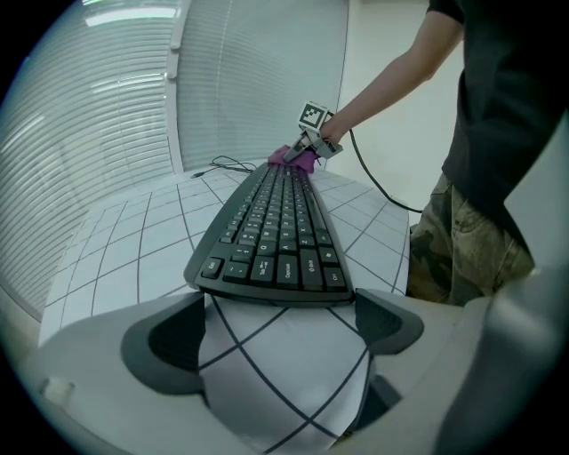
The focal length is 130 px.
**Question:** What's the camera's distance to the spot at pixel 210,204 (centimetres)? No need to be exact.
**Answer:** Roughly 22 cm.

**Question:** Could you estimate how far the spot at pixel 328,301 is from the camera (centimetres)? No need to be exact.
**Answer:** Roughly 8 cm.

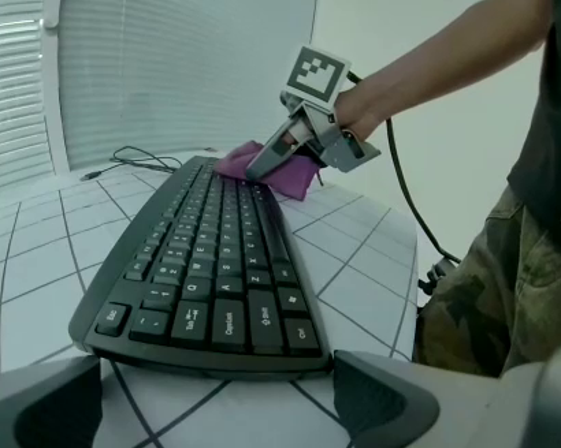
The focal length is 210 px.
**Question:** What's the camera's distance to the spot at pixel 233,262 (centimetres)? No need to be exact.
**Answer:** Roughly 13 cm.

**Question:** Could you estimate how far the spot at pixel 159,301 is from the camera (centimetres)? No need to be exact.
**Answer:** Roughly 9 cm.

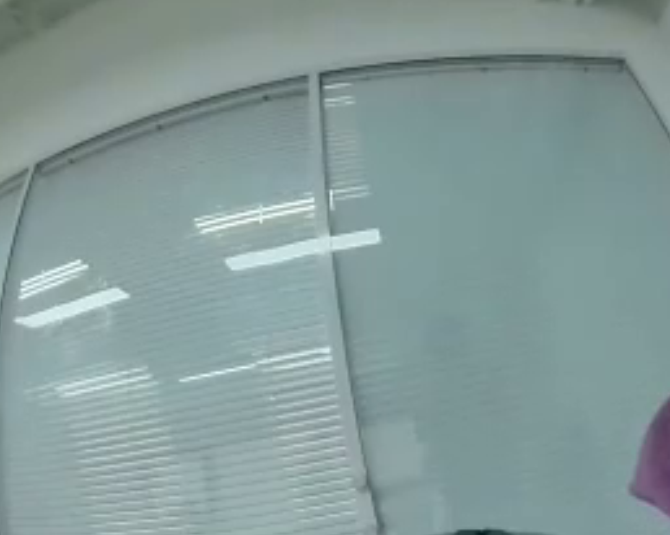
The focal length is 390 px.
**Question:** What's the camera's distance to the spot at pixel 273,414 (centimetres)? No need to be exact.
**Answer:** Roughly 85 cm.

**Question:** Could you estimate how far the spot at pixel 647,42 is from the camera (centimetres)? No need to be exact.
**Answer:** Roughly 109 cm.

